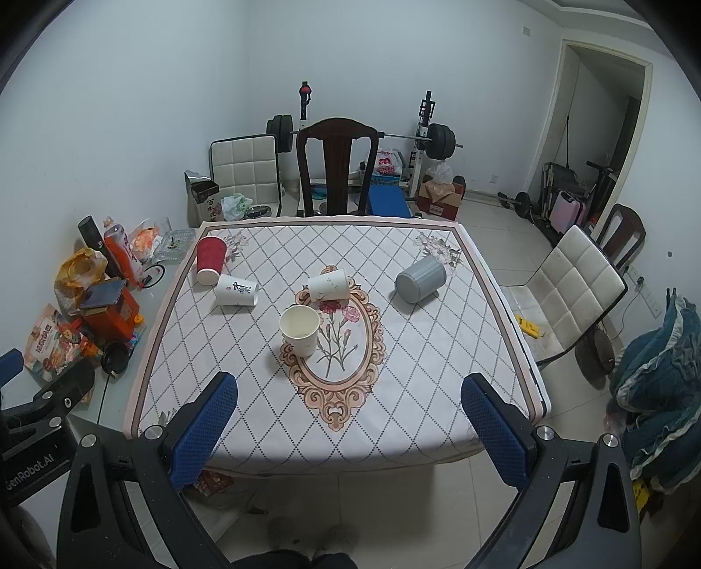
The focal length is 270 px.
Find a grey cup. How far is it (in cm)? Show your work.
Position in the image: (424, 277)
Opposite edges: (398, 294), (442, 265)
Span in pixels = √((442 − 398)² + (294 − 265)²) = 53 px
True span ≈ 12.8 cm
Distance = focal length × true span ÷ span in pixels = 270 × 12.8 ÷ 53 = 65.2 cm
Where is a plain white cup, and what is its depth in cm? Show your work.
Position in the image: (300, 321)
Opposite edges: (295, 353), (302, 305)
Span in pixels = √((302 − 295)² + (353 − 305)²) = 49 px
True span ≈ 9.3 cm
Distance = focal length × true span ÷ span in pixels = 270 × 9.3 ÷ 49 = 51.2 cm
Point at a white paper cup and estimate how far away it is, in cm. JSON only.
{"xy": [230, 291], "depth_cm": 56.0}
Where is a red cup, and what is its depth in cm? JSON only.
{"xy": [210, 247], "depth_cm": 63.3}
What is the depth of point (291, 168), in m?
2.312
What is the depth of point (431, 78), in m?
1.709
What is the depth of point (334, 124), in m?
1.163
